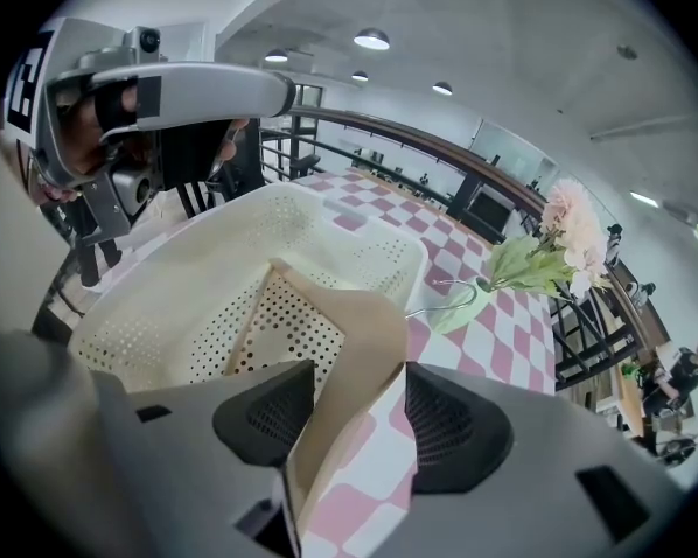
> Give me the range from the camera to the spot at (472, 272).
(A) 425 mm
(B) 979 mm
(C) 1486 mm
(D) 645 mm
(A) 425 mm
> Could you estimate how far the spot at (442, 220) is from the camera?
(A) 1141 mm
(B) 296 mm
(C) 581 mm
(C) 581 mm
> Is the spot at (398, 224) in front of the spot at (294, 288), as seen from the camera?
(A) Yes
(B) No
(B) No
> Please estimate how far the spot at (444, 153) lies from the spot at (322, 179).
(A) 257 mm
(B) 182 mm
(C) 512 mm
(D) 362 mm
(C) 512 mm
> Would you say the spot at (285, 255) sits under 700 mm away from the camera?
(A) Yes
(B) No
(A) Yes
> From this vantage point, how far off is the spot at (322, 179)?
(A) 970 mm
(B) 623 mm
(B) 623 mm
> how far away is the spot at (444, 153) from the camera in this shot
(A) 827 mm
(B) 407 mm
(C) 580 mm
(C) 580 mm
